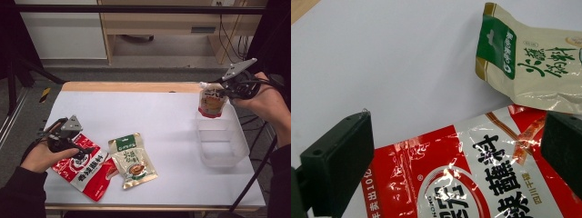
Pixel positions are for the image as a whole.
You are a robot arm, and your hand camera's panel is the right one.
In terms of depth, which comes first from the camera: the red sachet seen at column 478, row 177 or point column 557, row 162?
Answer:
point column 557, row 162
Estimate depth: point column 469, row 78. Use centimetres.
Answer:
23.4 cm
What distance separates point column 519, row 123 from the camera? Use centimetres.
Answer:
19.0 cm
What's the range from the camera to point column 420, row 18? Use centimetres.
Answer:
27.9 cm
